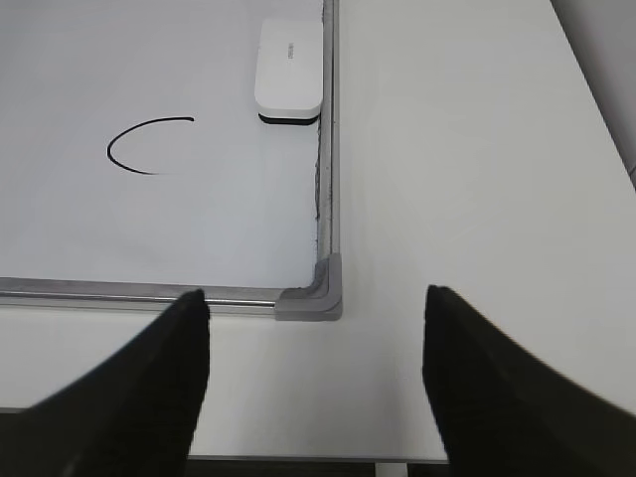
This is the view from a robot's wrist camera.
Does the spot at <69, 366> sit beyond the 100 mm mark from the camera?
Yes
Which is farther out, the spot at <610, 37> or the spot at <255, 169>?
Measured from the camera, the farther of the spot at <610, 37> and the spot at <255, 169> is the spot at <610, 37>.
How far is the eraser at <289, 68> from me, looking through this camera? A rough figure will do.
Along the camera's viewing axis, the eraser at <289, 68> is 452 mm out.
For this image, is the camera closer to the spot at <341, 372> or not, when compared with the spot at <319, 40>?
Yes
Need the farther of the spot at <402, 186> and the spot at <136, 388> from the camera.
Between the spot at <136, 388> and the spot at <402, 186>, the one that lies farther from the camera is the spot at <402, 186>.
Any idea how far the spot at <136, 388> is from the eraser at <289, 68>? A rough figure will do.
The straight-line distance between the spot at <136, 388> and the eraser at <289, 68> is 411 mm.
